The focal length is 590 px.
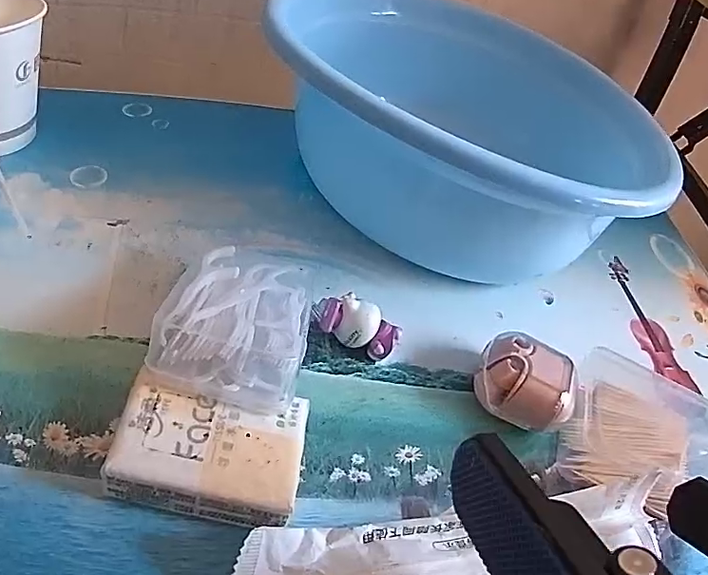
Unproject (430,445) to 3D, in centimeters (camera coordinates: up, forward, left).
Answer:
(-6.5, 23.9, -3.4)

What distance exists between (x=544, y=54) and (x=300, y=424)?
340 millimetres

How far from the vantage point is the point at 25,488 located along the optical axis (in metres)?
0.173

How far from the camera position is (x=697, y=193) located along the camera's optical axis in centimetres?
66.8

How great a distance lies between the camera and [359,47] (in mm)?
385

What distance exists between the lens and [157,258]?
26.9 cm

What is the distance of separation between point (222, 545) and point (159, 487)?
3.3 cm

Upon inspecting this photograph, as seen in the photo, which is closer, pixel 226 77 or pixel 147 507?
pixel 147 507

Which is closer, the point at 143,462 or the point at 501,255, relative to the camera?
the point at 143,462

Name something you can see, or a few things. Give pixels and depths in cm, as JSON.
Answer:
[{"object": "tissue pack", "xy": [209, 452], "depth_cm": 18.3}, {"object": "table", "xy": [17, 538], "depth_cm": 15.9}]

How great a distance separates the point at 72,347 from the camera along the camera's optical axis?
0.719 feet

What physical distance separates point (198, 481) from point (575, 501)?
0.481 feet

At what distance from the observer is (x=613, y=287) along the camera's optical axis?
36.8cm

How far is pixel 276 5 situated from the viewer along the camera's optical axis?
0.285m

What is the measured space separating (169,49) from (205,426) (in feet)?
2.333

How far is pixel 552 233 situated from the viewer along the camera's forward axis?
0.272 m

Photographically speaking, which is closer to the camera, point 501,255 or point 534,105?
point 501,255

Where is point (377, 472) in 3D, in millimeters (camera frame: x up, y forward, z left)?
(-72, 223, -12)
